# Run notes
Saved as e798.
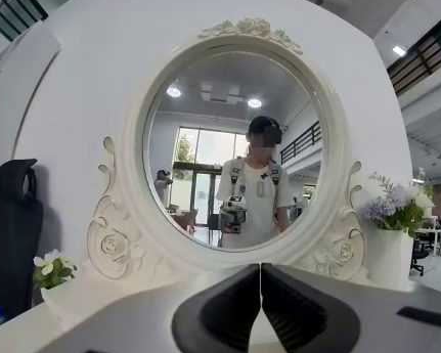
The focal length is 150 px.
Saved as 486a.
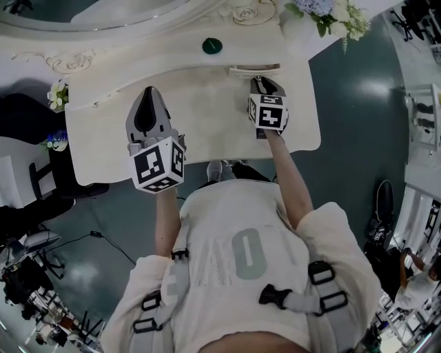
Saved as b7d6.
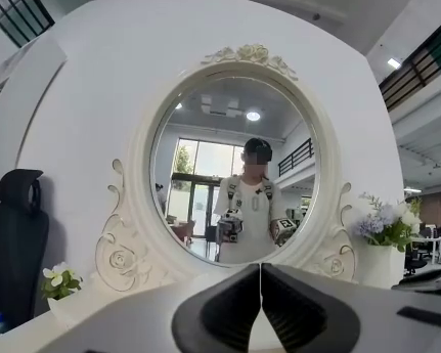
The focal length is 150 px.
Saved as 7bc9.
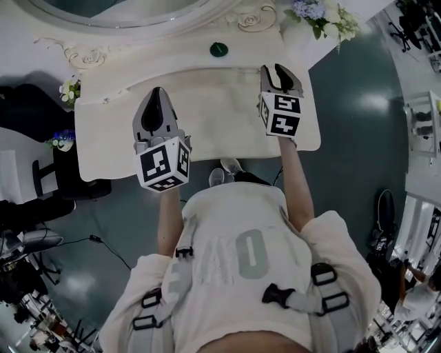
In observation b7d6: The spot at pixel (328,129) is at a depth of thirty-six centimetres.
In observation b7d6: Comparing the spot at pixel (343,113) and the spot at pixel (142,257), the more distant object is the spot at pixel (343,113).
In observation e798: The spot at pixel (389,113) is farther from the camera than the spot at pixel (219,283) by twenty-eight centimetres.
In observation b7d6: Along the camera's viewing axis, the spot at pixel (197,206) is thirty-seven centimetres out.
